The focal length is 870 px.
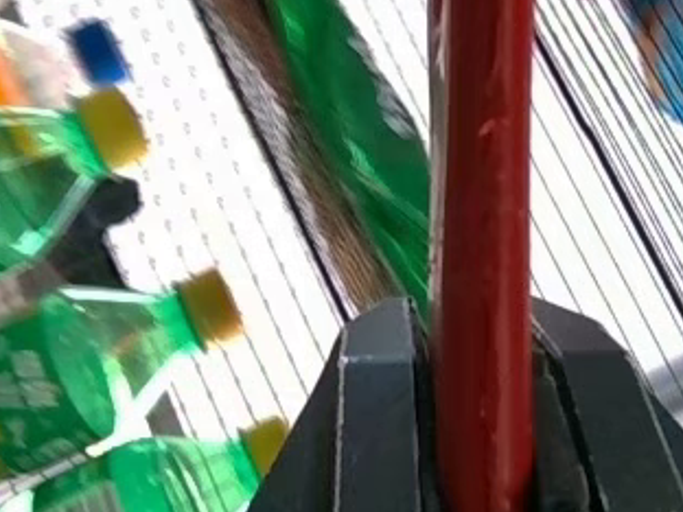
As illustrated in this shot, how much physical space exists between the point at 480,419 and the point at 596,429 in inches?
0.44

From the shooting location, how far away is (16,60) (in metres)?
0.346

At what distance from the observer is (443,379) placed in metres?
0.065

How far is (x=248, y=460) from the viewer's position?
0.310 m

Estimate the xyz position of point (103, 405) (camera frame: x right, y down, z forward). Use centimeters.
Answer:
(-8.5, 5.4, 31.3)

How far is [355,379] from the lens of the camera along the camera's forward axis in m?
0.075

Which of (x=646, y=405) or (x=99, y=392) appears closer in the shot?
(x=646, y=405)

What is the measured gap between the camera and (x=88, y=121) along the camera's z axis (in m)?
0.299

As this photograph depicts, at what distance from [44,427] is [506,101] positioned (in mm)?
277

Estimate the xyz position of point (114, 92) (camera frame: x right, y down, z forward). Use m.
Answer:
(-0.079, -0.057, 0.303)

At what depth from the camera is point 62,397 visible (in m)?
0.304

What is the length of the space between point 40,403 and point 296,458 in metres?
0.255

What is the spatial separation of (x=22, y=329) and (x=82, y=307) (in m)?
0.022

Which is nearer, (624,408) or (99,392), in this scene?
(624,408)

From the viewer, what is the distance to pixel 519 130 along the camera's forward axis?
63mm

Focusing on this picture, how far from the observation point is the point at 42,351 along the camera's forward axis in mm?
306

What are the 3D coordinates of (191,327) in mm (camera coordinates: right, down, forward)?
(-57, 27, 331)

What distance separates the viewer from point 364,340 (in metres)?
0.080

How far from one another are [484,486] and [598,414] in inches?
0.48

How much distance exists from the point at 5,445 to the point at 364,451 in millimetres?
267
